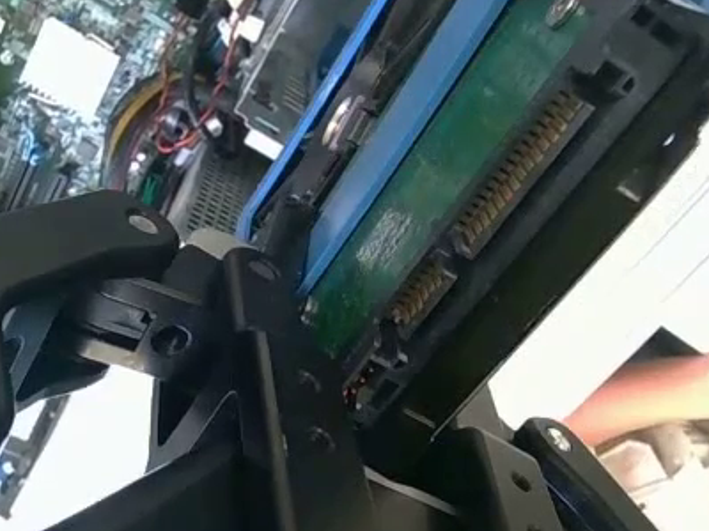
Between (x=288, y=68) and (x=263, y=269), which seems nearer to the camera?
(x=263, y=269)

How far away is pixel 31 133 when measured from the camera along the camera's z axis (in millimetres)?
415

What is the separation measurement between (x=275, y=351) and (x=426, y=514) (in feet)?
0.097

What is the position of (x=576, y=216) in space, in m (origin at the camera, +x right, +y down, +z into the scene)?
(0.029, -0.006, 0.095)

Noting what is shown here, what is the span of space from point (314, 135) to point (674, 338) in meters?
0.610

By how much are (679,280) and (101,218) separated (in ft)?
1.650

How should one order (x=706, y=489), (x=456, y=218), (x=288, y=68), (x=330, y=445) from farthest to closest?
(x=706, y=489)
(x=288, y=68)
(x=456, y=218)
(x=330, y=445)

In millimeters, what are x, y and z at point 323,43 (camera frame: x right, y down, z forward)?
(-12, -87, 276)

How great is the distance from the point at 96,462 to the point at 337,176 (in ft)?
1.513

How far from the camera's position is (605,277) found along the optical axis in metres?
0.517

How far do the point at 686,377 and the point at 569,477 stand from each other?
65.2cm

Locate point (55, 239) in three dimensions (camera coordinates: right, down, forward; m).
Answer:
(-0.041, -0.004, 0.094)

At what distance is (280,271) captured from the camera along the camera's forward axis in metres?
0.117

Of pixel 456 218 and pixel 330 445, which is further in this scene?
pixel 456 218

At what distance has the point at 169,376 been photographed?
0.110 meters

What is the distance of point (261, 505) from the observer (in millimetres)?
73

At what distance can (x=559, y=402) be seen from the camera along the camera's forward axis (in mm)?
579

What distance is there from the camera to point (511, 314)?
0.335ft

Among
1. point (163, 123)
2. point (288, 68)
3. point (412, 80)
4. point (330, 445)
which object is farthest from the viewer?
point (163, 123)

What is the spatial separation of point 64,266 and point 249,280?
0.028 m

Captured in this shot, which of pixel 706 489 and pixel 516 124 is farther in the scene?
pixel 706 489

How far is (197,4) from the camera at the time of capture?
0.672 feet

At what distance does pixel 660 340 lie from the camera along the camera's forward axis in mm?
681
